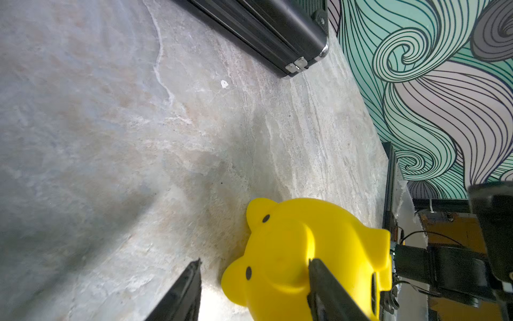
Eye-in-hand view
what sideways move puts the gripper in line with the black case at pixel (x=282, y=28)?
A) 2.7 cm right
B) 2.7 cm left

A)

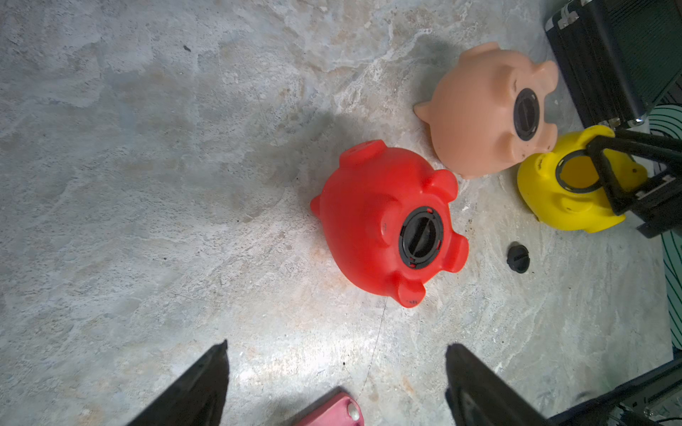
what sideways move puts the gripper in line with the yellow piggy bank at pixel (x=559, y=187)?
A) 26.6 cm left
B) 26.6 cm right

B)

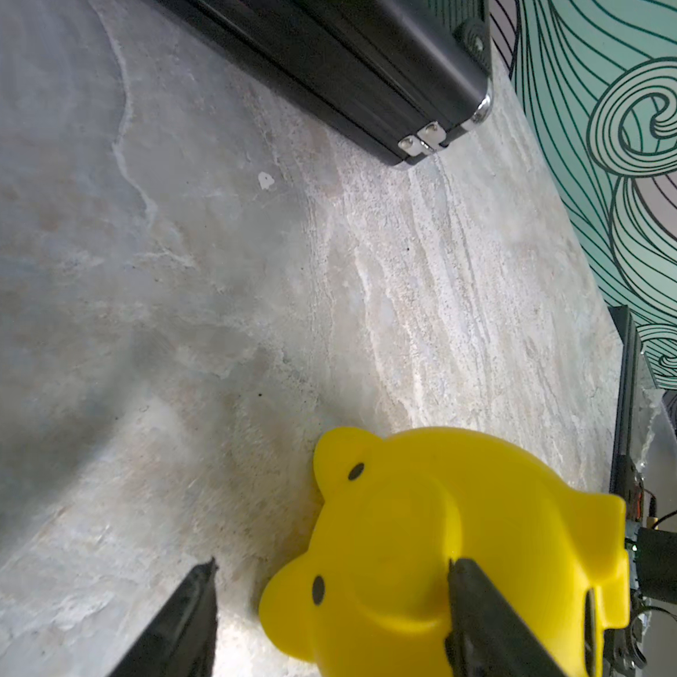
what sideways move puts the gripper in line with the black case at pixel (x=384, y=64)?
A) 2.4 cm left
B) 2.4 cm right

B)

